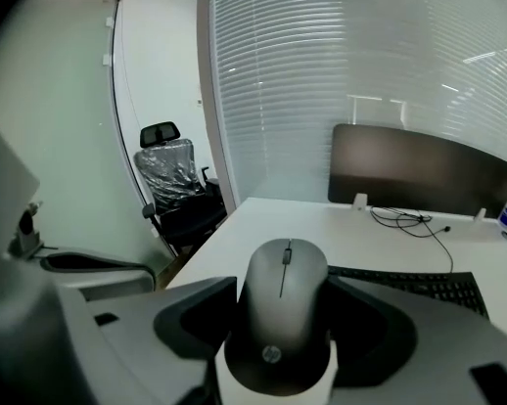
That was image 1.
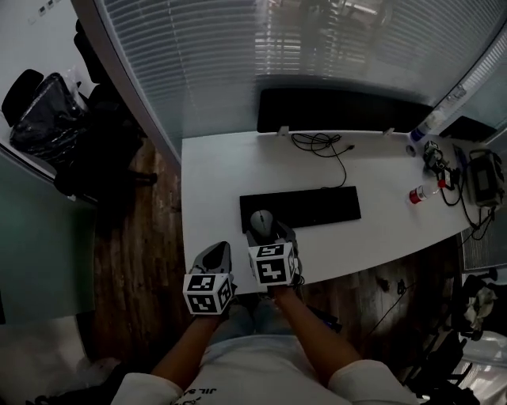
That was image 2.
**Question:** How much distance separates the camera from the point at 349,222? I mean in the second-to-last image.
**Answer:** Maybe 35.6cm.

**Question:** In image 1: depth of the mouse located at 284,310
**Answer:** Approximately 7.2cm.

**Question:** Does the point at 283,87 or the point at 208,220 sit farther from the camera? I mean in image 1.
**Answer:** The point at 208,220 is further.

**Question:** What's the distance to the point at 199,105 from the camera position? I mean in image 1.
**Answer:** About 181.6cm from the camera.

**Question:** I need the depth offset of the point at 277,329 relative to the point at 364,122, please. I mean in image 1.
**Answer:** About -24.7cm.

